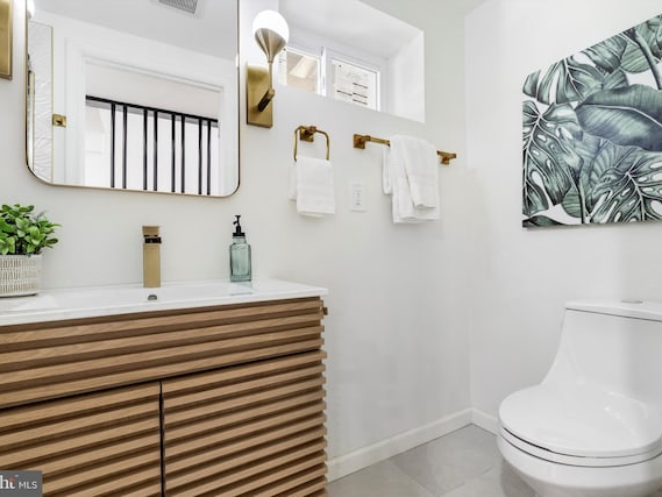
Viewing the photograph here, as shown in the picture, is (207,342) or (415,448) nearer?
(207,342)

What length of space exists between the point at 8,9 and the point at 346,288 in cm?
143

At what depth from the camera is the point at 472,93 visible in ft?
6.59

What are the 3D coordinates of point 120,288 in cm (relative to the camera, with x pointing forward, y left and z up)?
(115, 67, -13)

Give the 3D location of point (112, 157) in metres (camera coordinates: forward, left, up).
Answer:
(1.16, 0.71, 0.29)

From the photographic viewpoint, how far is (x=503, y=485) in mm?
1473

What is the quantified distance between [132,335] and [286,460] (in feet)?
1.86

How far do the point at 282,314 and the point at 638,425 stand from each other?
1.10 meters

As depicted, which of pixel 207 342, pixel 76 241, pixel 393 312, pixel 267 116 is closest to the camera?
pixel 207 342

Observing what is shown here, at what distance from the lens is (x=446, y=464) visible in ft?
5.37

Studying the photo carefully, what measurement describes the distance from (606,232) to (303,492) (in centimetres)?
151

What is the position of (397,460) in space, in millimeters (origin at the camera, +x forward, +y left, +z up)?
(1683, -314, -1000)

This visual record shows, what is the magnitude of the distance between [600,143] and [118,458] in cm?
193

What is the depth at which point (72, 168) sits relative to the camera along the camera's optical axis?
1.10 meters

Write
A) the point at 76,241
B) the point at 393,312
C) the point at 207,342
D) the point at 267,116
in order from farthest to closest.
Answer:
the point at 393,312
the point at 267,116
the point at 76,241
the point at 207,342

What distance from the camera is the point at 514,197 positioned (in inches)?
71.0

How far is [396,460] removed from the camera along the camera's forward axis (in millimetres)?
1683

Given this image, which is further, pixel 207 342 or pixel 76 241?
pixel 76 241

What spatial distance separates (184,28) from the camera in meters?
1.28

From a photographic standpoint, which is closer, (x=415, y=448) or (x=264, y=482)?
(x=264, y=482)

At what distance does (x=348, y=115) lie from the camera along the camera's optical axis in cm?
164

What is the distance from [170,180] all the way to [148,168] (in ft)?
0.26

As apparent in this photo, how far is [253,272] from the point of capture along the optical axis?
1387 millimetres
